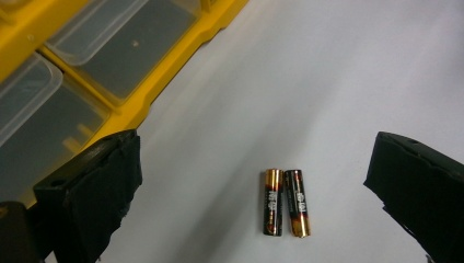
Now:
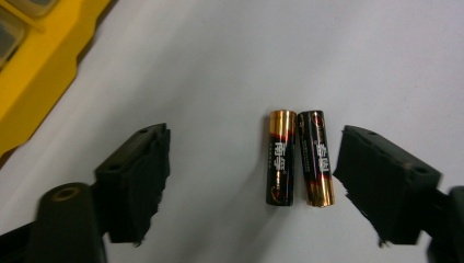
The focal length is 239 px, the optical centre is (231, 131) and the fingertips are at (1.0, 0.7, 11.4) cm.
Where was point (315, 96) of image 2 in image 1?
[296, 160]
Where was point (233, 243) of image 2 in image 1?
out of view
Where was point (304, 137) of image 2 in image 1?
[289, 188]
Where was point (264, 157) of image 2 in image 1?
[261, 201]
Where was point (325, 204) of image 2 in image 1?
[304, 235]
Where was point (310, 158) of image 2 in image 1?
[293, 202]
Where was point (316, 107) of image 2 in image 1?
[297, 168]
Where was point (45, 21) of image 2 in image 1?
[122, 108]
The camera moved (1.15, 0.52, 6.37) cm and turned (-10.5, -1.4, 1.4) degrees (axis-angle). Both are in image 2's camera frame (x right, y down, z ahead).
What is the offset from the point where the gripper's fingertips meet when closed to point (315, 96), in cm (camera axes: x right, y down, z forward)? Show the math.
Match in image 1: (296, 160)
Lens distortion: small
Corrected for the turn = (296, 160) rotated by (10.5, 1.4, -1.4) degrees = (302, 114)
Parallax in y = 114 - 96 = 18 px
Pixels from centre = 114 - 131 = -17 px
Depth = (focal length * move down - pixels from centre * move ahead) / parallax = (239 * 0.52 - (-17) * 6.37) / 18 = (124.28 - (-108.29)) / 18 = 232.57 / 18 = 12.9 cm
Right of the camera = (x - centre x) * depth / focal length = (315 - 231) * 12.9 / 239 = 4.5 cm
Down from the camera = (y - centre y) * depth / focal length = (96 - 131) * 12.9 / 239 = -1.9 cm
Offset = (right, down, depth) - fingertips = (4.5, -1.9, 12.9) - (1.0, 0.7, 11.4) = (3.5, -2.6, 1.5) cm
Is that point where the fingertips would close? no
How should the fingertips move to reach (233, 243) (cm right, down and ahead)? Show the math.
Match in image 1: out of view, so can't triangulate
Depth by eye ~ 12.9 cm
Right of the camera = (x - centre x) * depth / focal length = (233 - 231) * 12.9 / 239 = 0.1 cm
Down from the camera = (y - centre y) * depth / focal length = (243 - 131) * 12.9 / 239 = 6.0 cm
Offset = (right, down, depth) - fingertips = (0.1, 6.0, 12.9) - (1.0, 0.7, 11.4) = (-0.9, 5.3, 1.5) cm
Is that point where the fingertips would close? no
